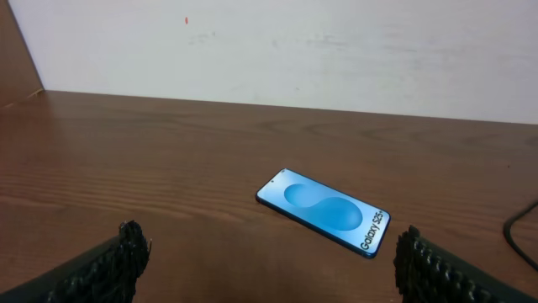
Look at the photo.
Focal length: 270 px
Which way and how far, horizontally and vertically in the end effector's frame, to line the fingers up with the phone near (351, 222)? 3.7 in right and 5.7 in down
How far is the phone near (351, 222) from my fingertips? 9.9 in
